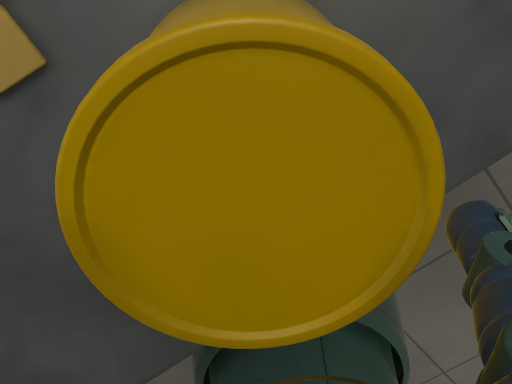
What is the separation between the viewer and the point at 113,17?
0.19 m

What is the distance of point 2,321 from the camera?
26.8 cm

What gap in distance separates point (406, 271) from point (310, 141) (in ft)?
0.17

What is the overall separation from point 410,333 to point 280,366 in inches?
35.12

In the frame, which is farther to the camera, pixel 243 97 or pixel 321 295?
pixel 321 295

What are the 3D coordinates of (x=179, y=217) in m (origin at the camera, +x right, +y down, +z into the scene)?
(-0.021, 0.007, 0.131)

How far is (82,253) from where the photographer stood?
0.13 metres

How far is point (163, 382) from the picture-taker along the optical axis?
139.1 centimetres

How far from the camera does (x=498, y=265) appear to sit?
76 millimetres

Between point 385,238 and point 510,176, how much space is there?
1082 millimetres

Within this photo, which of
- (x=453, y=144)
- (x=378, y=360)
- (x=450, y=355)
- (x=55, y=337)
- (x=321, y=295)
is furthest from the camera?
(x=450, y=355)

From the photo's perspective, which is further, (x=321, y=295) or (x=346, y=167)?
(x=321, y=295)

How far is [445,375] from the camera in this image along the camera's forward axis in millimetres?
1426

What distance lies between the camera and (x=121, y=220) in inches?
5.15

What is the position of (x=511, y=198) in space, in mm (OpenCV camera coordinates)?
(589, 15, 1109)

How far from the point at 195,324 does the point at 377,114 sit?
85 millimetres

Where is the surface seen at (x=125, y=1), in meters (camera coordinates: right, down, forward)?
(-0.050, -0.073, 0.185)

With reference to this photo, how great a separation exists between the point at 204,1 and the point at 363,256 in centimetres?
9.7

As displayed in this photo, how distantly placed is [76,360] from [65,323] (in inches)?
1.21

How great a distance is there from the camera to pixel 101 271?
13.8cm

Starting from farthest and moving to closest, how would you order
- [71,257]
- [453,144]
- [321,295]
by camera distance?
[71,257]
[453,144]
[321,295]

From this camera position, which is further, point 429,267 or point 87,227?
point 429,267

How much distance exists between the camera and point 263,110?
116mm
